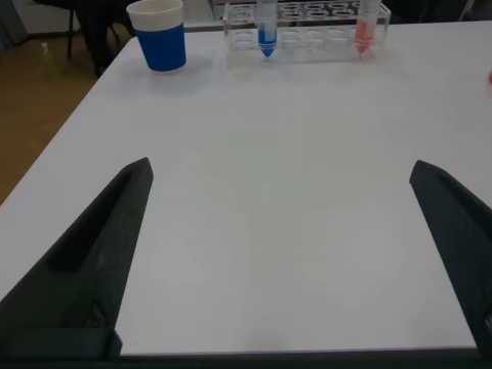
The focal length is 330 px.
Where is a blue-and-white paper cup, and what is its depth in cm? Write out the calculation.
Pixel: (155, 14)
Endpoints: (137, 37), (183, 33)
Span in pixels = √((183 − 137)² + (37 − 33)²) = 46 px
Actual span ≈ 6.4 cm
Distance = focal length × actual span ÷ span in pixels = 330 × 6.4 ÷ 46 = 45.9 cm
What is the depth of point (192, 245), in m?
0.269
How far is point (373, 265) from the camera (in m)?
0.248
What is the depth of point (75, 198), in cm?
31.5
